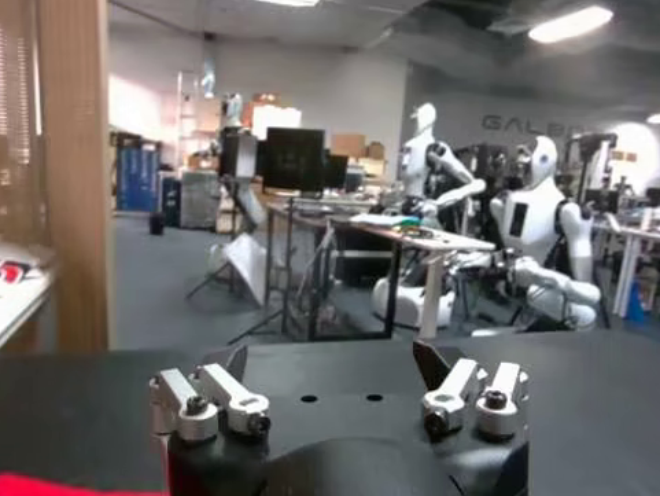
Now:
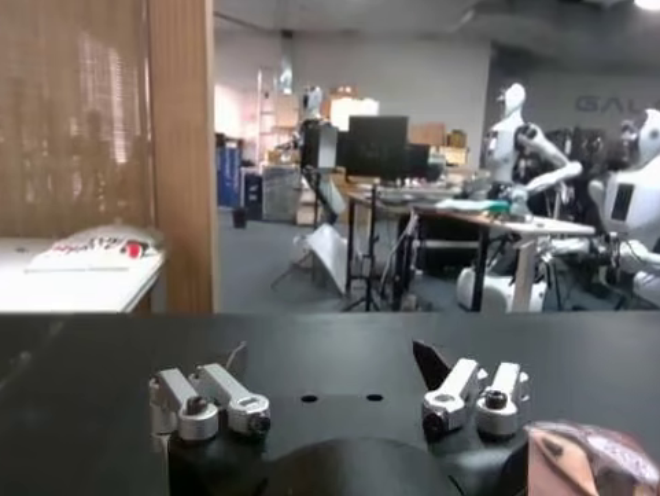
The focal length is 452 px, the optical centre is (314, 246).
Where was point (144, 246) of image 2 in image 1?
[26, 268]
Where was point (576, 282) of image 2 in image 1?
[481, 290]
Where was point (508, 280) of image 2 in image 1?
[419, 291]
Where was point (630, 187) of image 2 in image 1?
[524, 206]
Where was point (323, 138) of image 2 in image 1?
[241, 147]
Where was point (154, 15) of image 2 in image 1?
[44, 11]
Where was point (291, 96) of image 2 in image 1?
[213, 101]
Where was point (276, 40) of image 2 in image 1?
[198, 42]
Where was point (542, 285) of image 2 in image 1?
[450, 295]
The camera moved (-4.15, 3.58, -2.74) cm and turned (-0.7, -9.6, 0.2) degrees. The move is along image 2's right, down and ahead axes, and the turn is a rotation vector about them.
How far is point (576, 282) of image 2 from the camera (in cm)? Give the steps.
Same point in image 1: (481, 290)
Lens distortion: small
Corrected for the turn = (481, 290) rotated by (0.7, 9.6, -0.2) degrees = (574, 287)
Parallax in y = 287 - 282 = 5 px, too small to triangulate
Depth by eye ≈ 371.3 cm
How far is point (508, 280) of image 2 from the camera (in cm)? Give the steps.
Same point in image 1: (419, 291)
Lens distortion: small
Corrected for the turn = (419, 291) rotated by (0.7, 9.6, -0.2) degrees = (503, 287)
Parallax in y = 287 - 280 = 7 px, too small to triangulate
Depth by eye ≈ 292.0 cm
